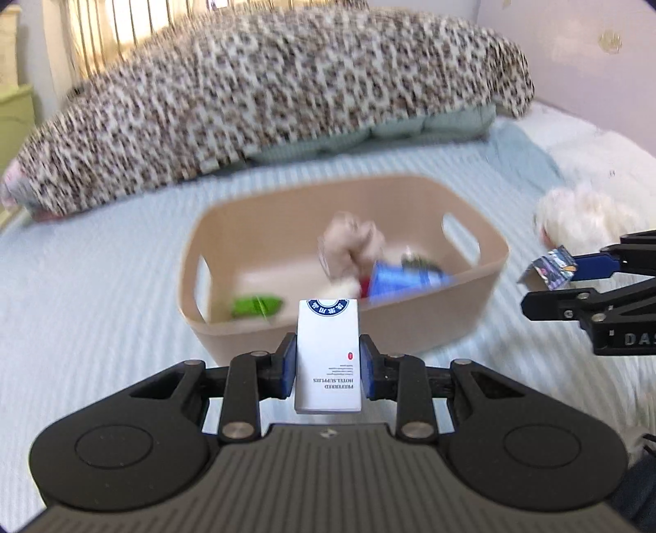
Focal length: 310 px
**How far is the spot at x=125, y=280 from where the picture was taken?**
Roughly 40.1 cm from the viewpoint.

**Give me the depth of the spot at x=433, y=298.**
Somewhere near 22.1 cm.

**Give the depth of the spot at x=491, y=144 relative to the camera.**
That's 71.0 cm.

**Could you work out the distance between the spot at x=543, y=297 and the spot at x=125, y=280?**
Roughly 51.1 cm.

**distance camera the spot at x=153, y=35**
About 99.6 cm from the camera.

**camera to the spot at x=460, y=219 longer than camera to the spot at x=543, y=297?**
yes

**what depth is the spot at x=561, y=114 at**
Roughly 70.1 cm.

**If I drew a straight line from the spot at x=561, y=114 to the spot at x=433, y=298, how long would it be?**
I get 99.4 cm.

